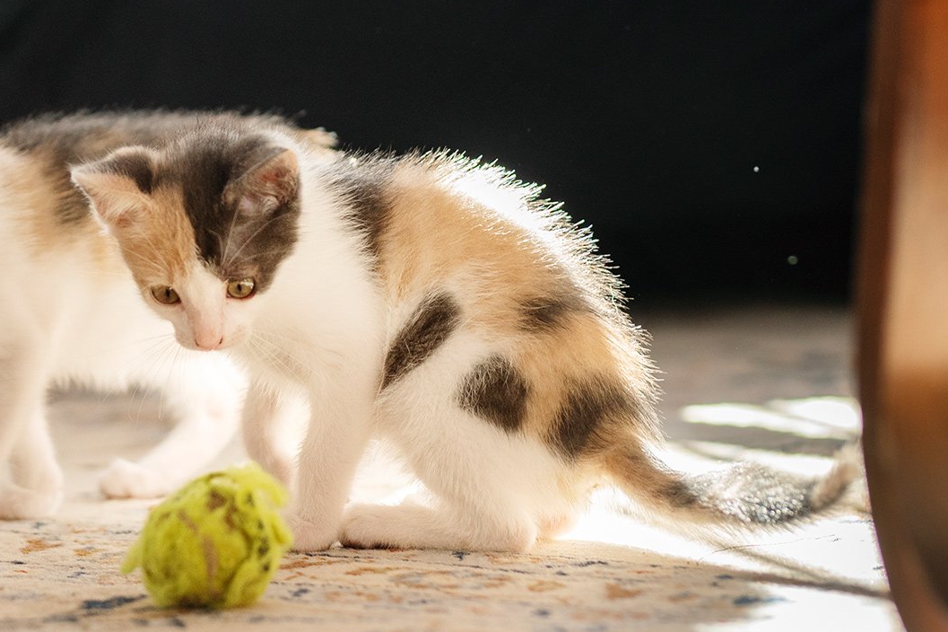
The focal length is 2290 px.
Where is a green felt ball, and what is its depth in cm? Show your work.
Location: (213, 540)
Edges: (146, 590), (286, 491)
Apparent size = √((286 - 146)² + (590 - 491)²) = 171 px
True size ≈ 4.8 cm
Depth = focal length × true size / apparent size = 2290 × 4.8 / 171 = 64.3 cm
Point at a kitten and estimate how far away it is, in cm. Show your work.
Location: (415, 338)
Edges: (86, 164), (796, 519)
Apparent size = √((796 - 86)² + (519 - 164)²) = 794 px
True size ≈ 24.3 cm
Depth = focal length × true size / apparent size = 2290 × 24.3 / 794 = 70.1 cm
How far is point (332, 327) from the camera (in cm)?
70.3
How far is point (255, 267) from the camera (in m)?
0.688
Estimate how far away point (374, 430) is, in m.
0.710
